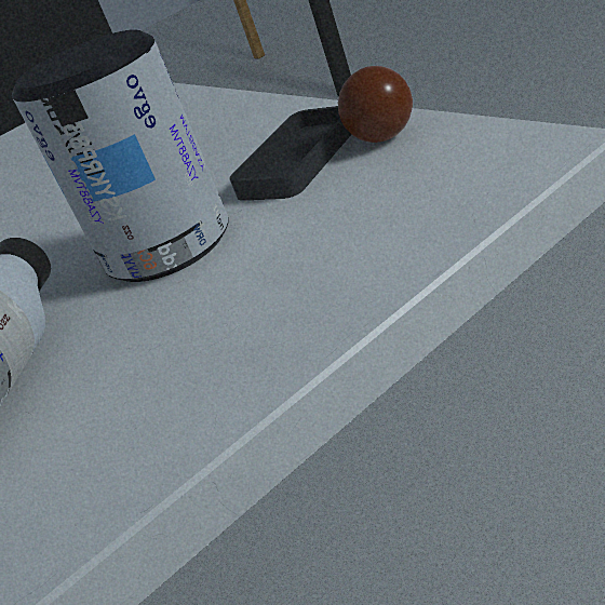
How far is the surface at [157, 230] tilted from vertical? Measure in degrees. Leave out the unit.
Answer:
0
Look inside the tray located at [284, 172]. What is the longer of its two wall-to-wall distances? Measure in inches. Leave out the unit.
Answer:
3.4
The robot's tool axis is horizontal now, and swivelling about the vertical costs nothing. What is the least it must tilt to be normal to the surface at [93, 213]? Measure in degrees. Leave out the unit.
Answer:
0
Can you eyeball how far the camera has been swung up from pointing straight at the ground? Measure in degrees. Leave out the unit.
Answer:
59
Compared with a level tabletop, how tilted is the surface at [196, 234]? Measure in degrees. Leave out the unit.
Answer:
90
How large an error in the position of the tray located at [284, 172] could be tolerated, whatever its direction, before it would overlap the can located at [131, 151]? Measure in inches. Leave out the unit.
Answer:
0.6
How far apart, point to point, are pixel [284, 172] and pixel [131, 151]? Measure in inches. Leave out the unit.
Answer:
4.6
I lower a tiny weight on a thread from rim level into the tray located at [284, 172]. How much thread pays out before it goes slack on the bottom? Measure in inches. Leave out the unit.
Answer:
0.4
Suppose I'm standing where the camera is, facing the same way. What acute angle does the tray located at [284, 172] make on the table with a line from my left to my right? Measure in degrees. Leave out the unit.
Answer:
62
